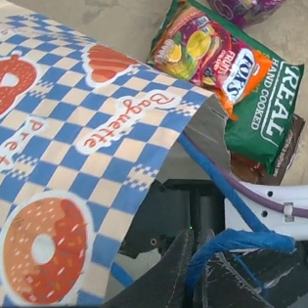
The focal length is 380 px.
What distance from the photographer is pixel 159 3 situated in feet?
1.955

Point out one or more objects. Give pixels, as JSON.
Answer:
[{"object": "bag", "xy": [19, 180]}, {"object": "handle", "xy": [238, 244]}]

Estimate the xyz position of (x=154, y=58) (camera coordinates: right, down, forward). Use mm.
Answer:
(1, -120, 495)

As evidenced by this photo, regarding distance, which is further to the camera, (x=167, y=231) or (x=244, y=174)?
(x=244, y=174)

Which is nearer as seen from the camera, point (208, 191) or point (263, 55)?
point (208, 191)

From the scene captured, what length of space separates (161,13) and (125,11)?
0.186 feet

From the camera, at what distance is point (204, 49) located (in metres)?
0.524

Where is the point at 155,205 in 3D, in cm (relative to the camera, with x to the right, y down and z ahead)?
(0.1, 3.7, 27.4)

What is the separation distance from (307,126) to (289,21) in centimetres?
20.9

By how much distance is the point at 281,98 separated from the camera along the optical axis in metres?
0.561

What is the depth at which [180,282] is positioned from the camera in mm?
90

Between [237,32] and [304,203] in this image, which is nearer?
[304,203]

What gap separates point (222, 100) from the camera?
19.88 inches

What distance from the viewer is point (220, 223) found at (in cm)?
32.6

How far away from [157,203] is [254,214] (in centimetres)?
9.1

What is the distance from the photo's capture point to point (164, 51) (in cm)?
49.6

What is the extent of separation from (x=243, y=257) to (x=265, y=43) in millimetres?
382

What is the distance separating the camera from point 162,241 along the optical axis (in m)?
0.271
